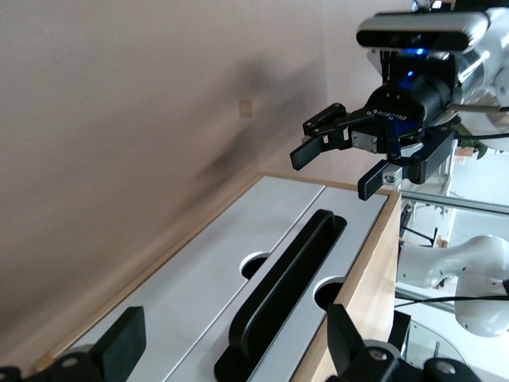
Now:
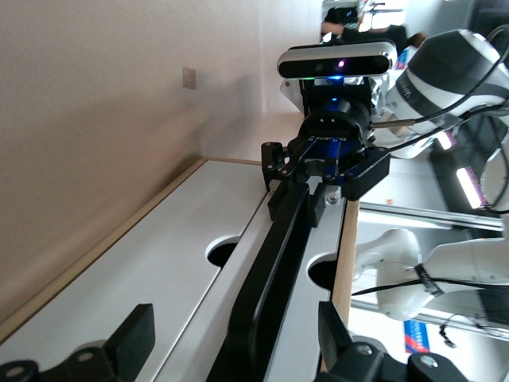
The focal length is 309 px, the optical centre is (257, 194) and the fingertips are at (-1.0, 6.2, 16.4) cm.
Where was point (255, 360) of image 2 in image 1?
[249, 358]
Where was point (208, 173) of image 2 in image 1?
[263, 189]
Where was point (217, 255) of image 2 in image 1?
[249, 268]
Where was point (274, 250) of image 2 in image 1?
[285, 266]
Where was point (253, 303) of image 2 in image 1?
[250, 312]
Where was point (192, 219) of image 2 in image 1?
[238, 233]
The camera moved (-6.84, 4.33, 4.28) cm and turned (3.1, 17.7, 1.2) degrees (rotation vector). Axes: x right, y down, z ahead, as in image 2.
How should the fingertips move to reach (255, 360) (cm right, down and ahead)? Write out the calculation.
In image 1: (249, 358)
Lens distortion: small
With the camera's turn undone = (249, 358) rotated by (-3.1, -17.7, -1.2) degrees = (152, 392)
Shift in x = 152 - 255 = -103 px
Pixels from centre = 152 - 257 = -105 px
Depth = (focal length * move right - pixels from centre * move ahead) / shift = (309 * (-6.84) - (-105) * 4.28) / (-103) = (-2113.56 - (-449.4)) / (-103) = -1664.16 / (-103) = 16.2 cm
Right of the camera = (x - centre x) * depth / focal length = (255 - 257) * 16.2 / 309 = -0.1 cm
Down from the camera = (y - centre y) * depth / focal length = (360 - 194) * 16.2 / 309 = 8.7 cm
Offset = (right, down, depth) - fingertips = (-0.1, 8.7, 16.2) - (-1.0, 6.2, 16.4) = (0.9, 2.5, -0.2) cm
If I closed now, would that point be between the fingertips? no
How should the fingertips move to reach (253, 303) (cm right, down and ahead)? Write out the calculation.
In image 1: (250, 312)
Lens distortion: small
With the camera's turn undone = (250, 312) rotated by (-3.1, -17.7, -1.2) degrees = (152, 340)
Shift in x = 152 - 253 = -101 px
Pixels from centre = 152 - 257 = -105 px
Depth = (focal length * move right - pixels from centre * move ahead) / shift = (309 * (-6.84) - (-105) * 4.28) / (-101) = (-2113.56 - (-449.4)) / (-101) = -1664.16 / (-101) = 16.5 cm
Right of the camera = (x - centre x) * depth / focal length = (253 - 257) * 16.5 / 309 = -0.2 cm
Down from the camera = (y - centre y) * depth / focal length = (303 - 194) * 16.5 / 309 = 5.8 cm
Offset = (right, down, depth) - fingertips = (-0.2, 5.8, 16.5) - (-1.0, 6.2, 16.4) = (0.8, -0.4, 0.1) cm
If I closed now, would that point be between the fingertips? yes
